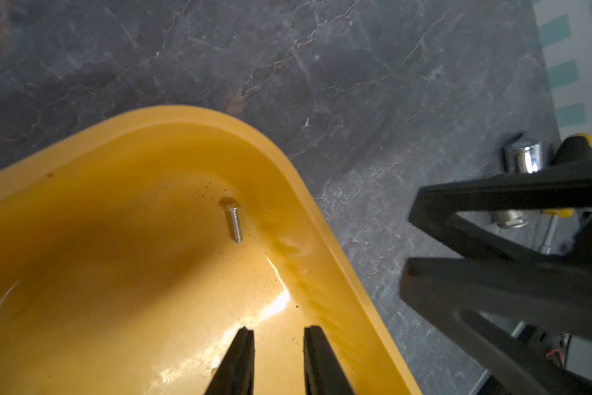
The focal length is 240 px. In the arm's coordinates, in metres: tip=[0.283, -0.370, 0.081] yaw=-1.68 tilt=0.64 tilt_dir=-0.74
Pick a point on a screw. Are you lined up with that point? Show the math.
Screw: at (233, 207)
Spot straight below the gripper: (233, 296)
Gap right in the picture ≈ -0.001 m
Gap up in the picture ≈ 0.054 m
Picture right, in the arm's axes = (cos(yaw), sin(yaw)) = (cos(-1.68), sin(-1.68)) = (-0.109, -0.994)
Picture up, in the arm's axes = (-sin(yaw), cos(yaw)) = (0.994, -0.109)
Move = gap right × picture right + gap up × picture up = -0.001 × (-0.109, -0.994) + 0.054 × (0.994, -0.109) = (0.054, -0.005) m
Goal = tip + move = (0.283, -0.370) + (0.054, -0.005) = (0.337, -0.375) m
Length of the move = √(0.054² + (-0.005)²) = 0.054 m
Lined up (within 0.02 m)? 0.054 ≥ 0.02, so no
